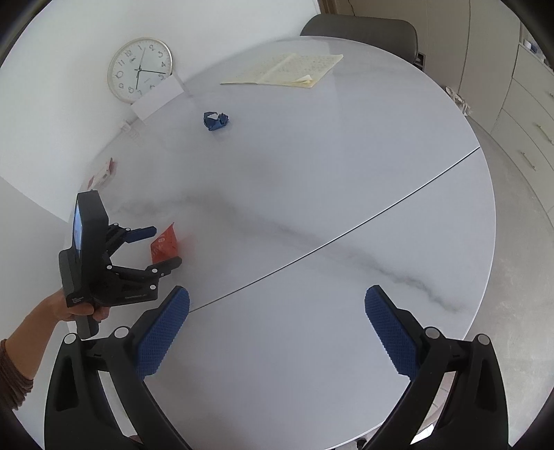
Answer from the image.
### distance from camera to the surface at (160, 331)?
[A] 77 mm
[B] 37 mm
A

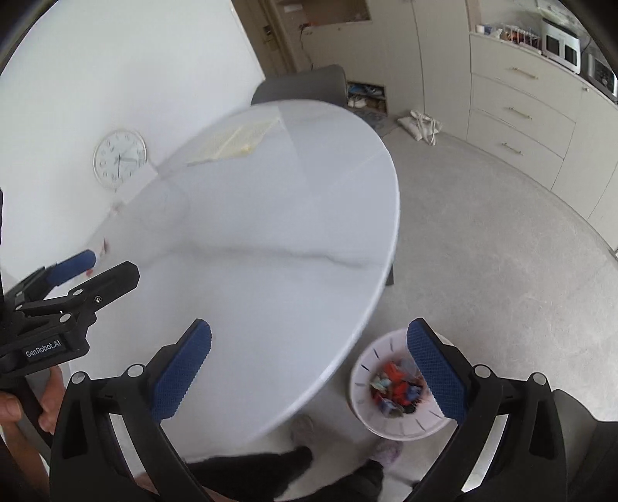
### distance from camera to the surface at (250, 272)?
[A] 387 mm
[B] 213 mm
A

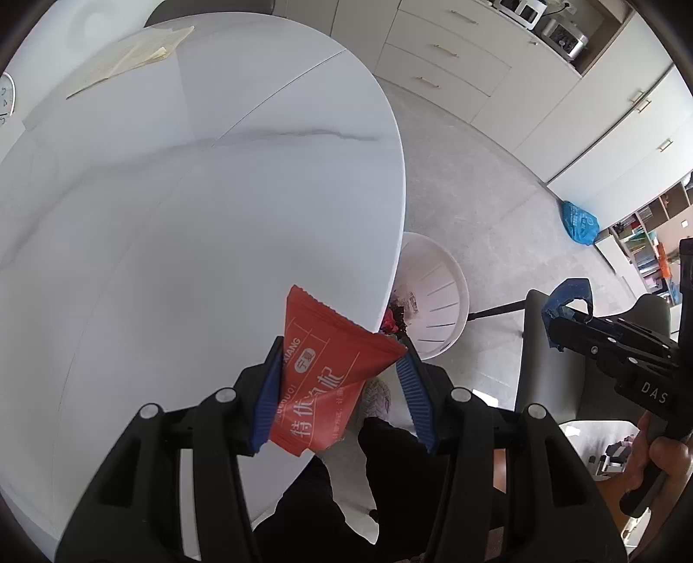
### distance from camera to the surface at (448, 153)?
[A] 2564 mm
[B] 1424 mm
B

